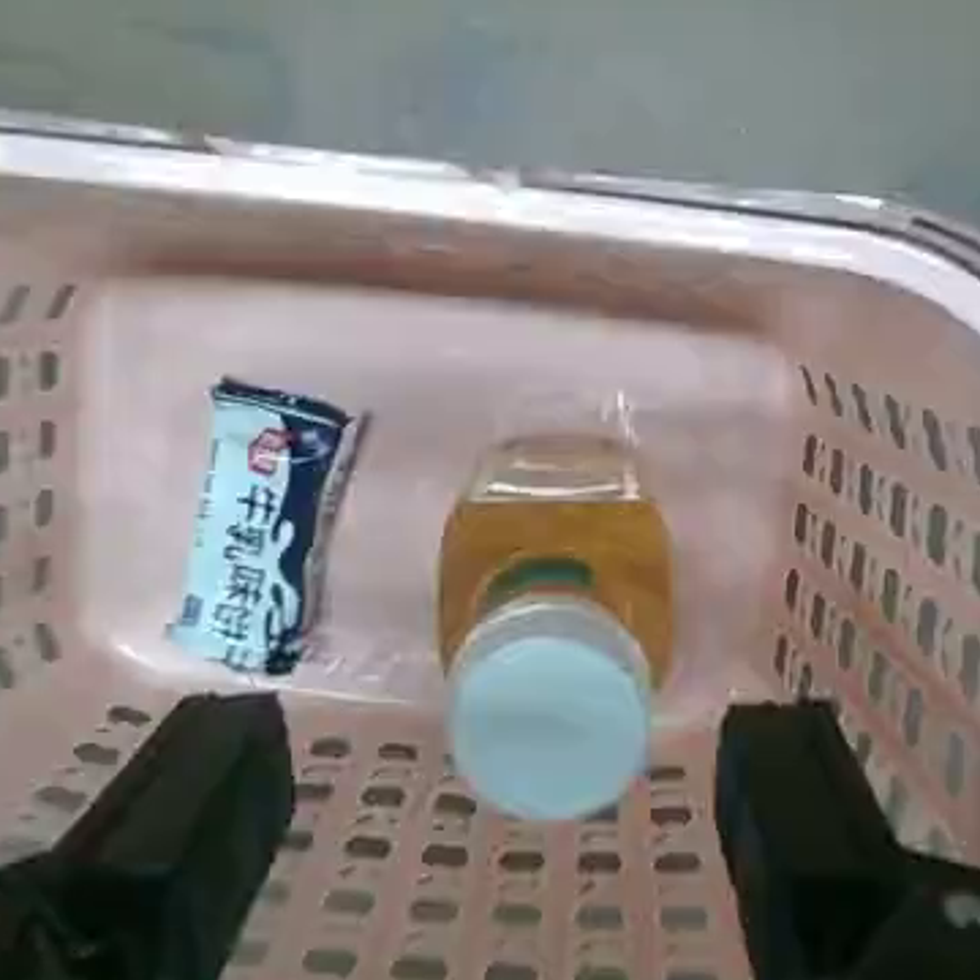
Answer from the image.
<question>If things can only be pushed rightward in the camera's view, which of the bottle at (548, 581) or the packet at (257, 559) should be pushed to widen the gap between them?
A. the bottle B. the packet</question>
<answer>A</answer>
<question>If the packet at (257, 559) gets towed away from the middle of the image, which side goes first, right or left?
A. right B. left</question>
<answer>B</answer>
